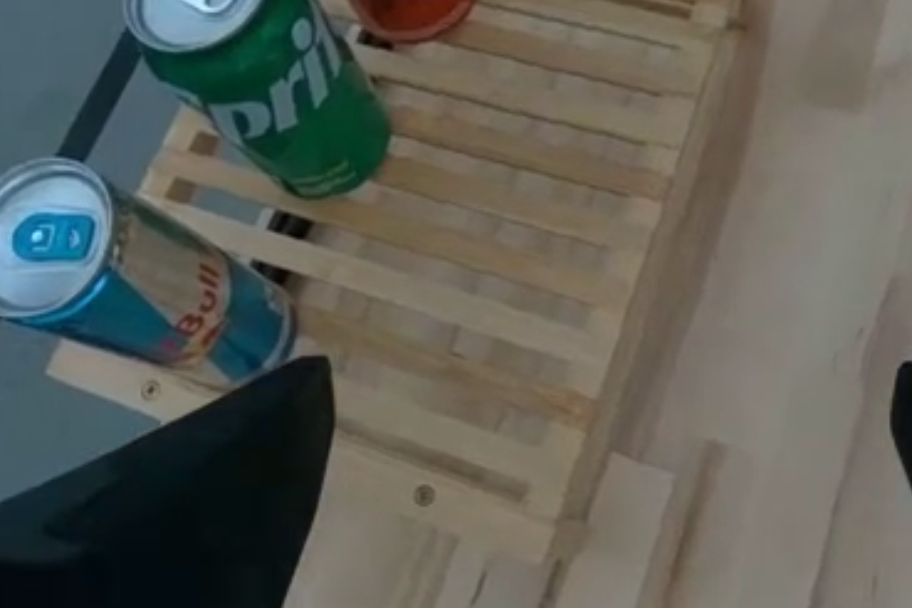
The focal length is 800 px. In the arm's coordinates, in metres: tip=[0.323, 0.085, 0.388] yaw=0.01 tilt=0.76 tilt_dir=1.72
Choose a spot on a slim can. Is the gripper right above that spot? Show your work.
Slim can: pixel (80, 263)
Where the gripper would land: (670, 558)
Offset right in the picture ≈ -0.167 m
Offset up in the picture ≈ 0.069 m
Picture right, in the arm's axes = (cos(yaw), sin(yaw)) = (cos(0.01), sin(0.01)) = (1.000, 0.010)
Picture up, in the arm's axes = (-sin(yaw), cos(yaw)) = (-0.010, 1.000)
Move = offset right · picture right + offset up · picture up = -0.167 · (1.000, 0.010) + 0.069 · (-0.010, 1.000) = (-0.168, 0.067) m
New position = tip + move = (0.323, 0.085) + (-0.168, 0.067) = (0.155, 0.152) m
Distance to move = √((-0.168)² + 0.067²) = 0.181 m
Lined up (within 0.02 m)? 0.181 ≥ 0.02, so no
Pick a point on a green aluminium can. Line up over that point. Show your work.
Green aluminium can: pixel (228, 25)
Where the gripper would land: (670, 558)
Offset right in the picture ≈ -0.137 m
Offset up in the picture ≈ 0.156 m
Picture right, in the arm's axes = (cos(yaw), sin(yaw)) = (cos(0.01), sin(0.01)) = (1.000, 0.010)
Picture up, in the arm's axes = (-sin(yaw), cos(yaw)) = (-0.010, 1.000)
Move = offset right · picture right + offset up · picture up = -0.137 · (1.000, 0.010) + 0.156 · (-0.010, 1.000) = (-0.139, 0.155) m
New position = tip + move = (0.323, 0.085) + (-0.139, 0.155) = (0.184, 0.240) m
Distance to move = √((-0.139)² + 0.155²) = 0.208 m
Already lined up (within 0.02 m)? 0.208 ≥ 0.02, so no
